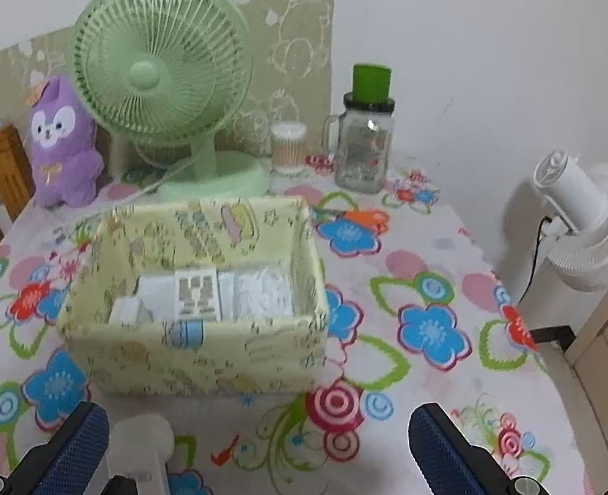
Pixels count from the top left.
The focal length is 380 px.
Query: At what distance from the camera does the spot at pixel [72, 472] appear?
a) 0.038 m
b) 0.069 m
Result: b
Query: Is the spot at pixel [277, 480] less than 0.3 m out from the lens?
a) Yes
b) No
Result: a
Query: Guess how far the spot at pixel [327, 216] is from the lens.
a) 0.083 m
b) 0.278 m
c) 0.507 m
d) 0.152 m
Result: c
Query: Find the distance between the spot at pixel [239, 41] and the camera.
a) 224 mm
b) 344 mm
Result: b
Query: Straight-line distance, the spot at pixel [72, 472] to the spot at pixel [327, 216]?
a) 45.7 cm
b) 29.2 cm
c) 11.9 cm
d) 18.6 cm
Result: a
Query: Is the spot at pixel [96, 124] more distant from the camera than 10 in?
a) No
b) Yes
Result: b
